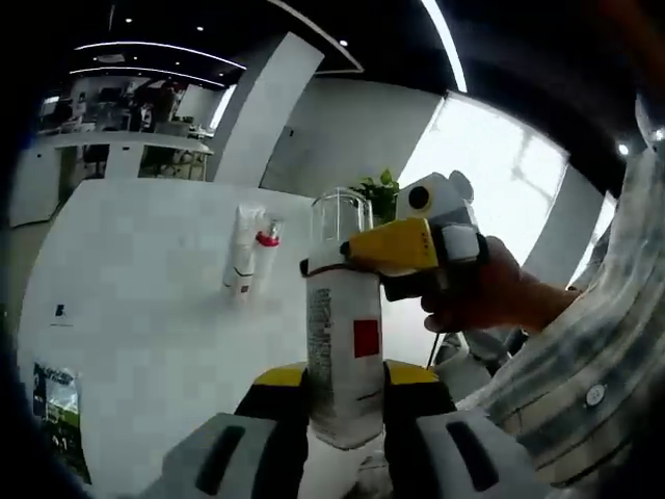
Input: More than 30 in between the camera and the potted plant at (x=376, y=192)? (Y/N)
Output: Y
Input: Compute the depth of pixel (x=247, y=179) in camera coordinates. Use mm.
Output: 2545
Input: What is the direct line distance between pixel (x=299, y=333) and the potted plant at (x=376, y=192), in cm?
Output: 84.4
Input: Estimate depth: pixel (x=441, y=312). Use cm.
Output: 18.7
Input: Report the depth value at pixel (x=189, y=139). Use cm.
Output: 204.4
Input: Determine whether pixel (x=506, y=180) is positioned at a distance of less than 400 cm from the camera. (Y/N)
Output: Y
